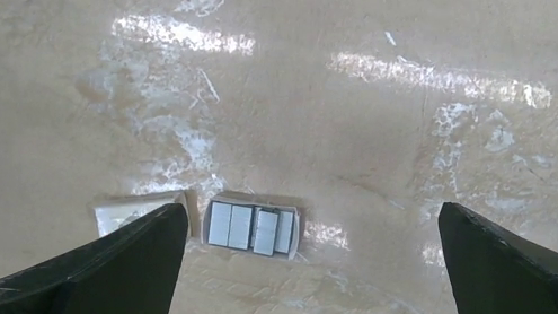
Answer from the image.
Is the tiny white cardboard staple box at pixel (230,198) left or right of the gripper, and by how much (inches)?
For the tiny white cardboard staple box at pixel (230,198): 2.1 in left.
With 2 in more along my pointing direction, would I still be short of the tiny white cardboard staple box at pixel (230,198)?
Yep.
